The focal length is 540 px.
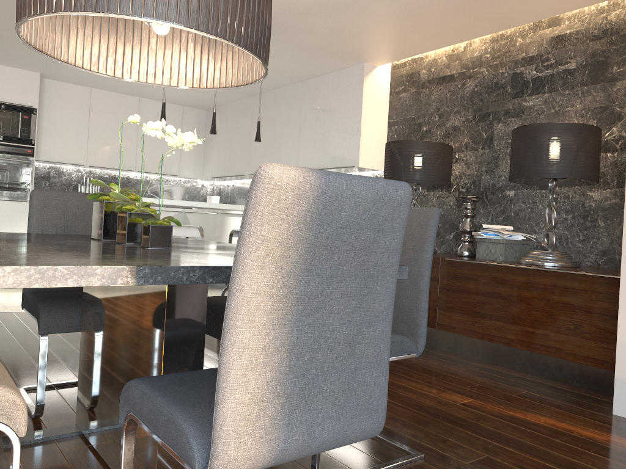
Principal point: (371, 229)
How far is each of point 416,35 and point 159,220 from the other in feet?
10.9

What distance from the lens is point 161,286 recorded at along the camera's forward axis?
1516 millimetres

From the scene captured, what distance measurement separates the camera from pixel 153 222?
171 cm

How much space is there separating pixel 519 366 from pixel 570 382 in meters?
0.35

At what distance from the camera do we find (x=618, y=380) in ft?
8.87

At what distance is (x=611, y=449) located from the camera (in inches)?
88.4

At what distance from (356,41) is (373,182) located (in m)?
3.99

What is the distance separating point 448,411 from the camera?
2.61 m

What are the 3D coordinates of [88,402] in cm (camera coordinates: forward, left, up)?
(202, 107, -65)

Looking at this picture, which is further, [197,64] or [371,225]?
[197,64]

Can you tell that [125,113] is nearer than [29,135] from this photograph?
No

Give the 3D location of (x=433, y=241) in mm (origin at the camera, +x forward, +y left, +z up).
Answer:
(2062, -236, -47)

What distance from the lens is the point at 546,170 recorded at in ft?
11.4

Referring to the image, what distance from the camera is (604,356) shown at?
119 inches

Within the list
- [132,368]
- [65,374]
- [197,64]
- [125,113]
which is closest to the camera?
[132,368]

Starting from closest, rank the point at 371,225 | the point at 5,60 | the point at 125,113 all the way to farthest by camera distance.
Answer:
1. the point at 371,225
2. the point at 5,60
3. the point at 125,113

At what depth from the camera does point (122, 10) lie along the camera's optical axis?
149 cm

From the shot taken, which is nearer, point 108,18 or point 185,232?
point 108,18

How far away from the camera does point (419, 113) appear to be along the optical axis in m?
5.18

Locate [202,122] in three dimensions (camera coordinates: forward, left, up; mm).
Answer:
(8021, 2536, 1593)

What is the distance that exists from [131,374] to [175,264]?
696 mm

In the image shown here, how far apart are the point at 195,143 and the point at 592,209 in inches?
114

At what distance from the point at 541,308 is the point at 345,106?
3.08 metres
